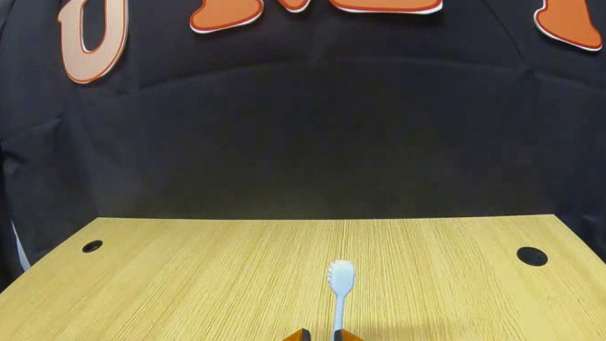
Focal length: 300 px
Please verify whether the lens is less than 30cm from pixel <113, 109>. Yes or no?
No
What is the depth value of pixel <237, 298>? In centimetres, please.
Approx. 32.0cm
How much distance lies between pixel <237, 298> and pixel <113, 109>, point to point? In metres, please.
Approx. 0.448m
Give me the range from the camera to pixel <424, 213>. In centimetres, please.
Approx. 45.1cm
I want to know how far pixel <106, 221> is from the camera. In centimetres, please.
Approx. 59.6cm
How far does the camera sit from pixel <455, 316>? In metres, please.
Approx. 0.241m
